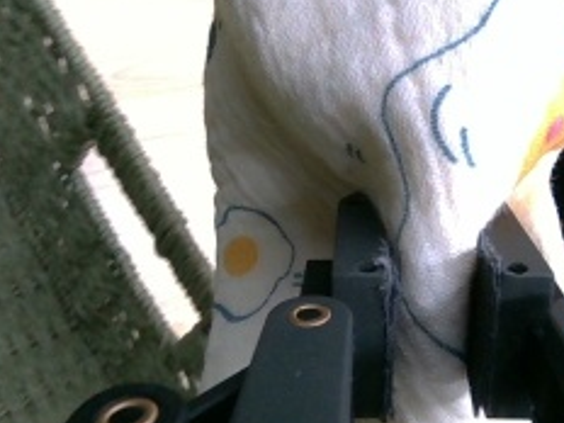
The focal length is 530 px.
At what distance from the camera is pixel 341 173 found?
0.311 ft

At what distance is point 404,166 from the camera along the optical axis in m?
0.084

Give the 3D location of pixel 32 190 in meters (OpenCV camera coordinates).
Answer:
(-0.112, -0.010, 0.264)

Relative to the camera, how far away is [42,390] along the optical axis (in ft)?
0.821

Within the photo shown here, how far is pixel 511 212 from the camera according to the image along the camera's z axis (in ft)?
0.293

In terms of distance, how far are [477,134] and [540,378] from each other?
0.038m

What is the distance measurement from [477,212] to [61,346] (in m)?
0.230

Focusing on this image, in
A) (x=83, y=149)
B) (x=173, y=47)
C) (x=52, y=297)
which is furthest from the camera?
(x=173, y=47)

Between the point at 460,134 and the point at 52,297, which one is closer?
the point at 460,134

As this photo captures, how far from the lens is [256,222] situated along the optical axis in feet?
0.371

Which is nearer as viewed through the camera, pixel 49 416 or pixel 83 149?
pixel 83 149

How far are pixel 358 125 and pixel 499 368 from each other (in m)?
0.044

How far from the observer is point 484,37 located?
78 millimetres

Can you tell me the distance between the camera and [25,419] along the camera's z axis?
0.242 meters

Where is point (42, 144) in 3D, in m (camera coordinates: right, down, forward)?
(-0.099, -0.028, 0.241)

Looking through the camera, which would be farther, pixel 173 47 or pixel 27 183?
pixel 173 47

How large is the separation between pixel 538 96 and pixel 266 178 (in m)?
0.054

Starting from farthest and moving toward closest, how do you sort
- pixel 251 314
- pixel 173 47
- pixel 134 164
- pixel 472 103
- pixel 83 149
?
pixel 173 47, pixel 83 149, pixel 134 164, pixel 251 314, pixel 472 103

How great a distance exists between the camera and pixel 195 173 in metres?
0.360

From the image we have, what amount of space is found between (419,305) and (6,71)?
0.740ft

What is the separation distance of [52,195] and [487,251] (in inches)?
8.50

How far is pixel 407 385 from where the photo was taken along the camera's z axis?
0.092 meters

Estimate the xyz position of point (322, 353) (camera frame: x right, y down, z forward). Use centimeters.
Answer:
(0.5, 1.7, 6.4)
